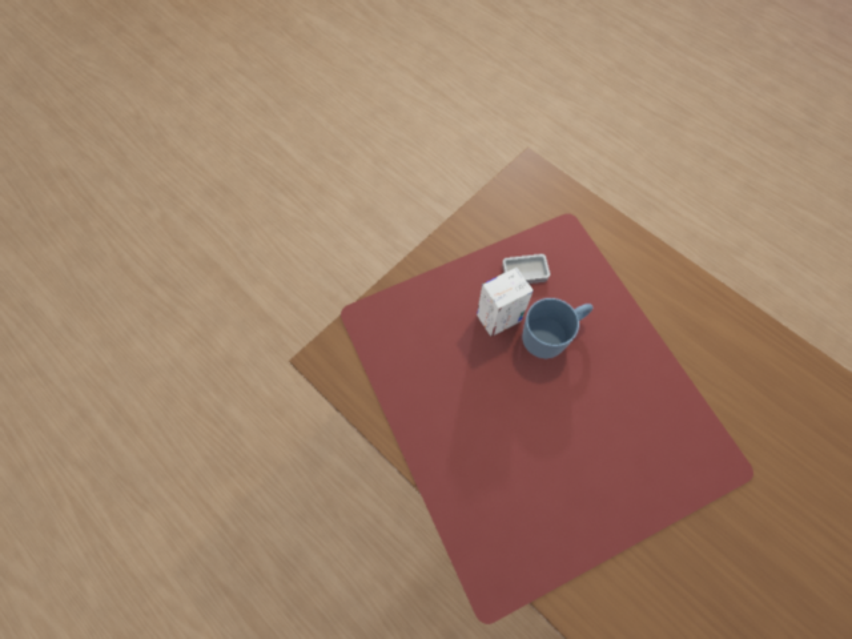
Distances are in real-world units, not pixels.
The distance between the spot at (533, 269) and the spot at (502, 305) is 16.6 centimeters.
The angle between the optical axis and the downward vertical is 24°.
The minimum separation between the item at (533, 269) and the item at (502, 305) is 2.5 centimeters.
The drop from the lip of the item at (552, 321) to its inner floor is 5.7 centimeters.
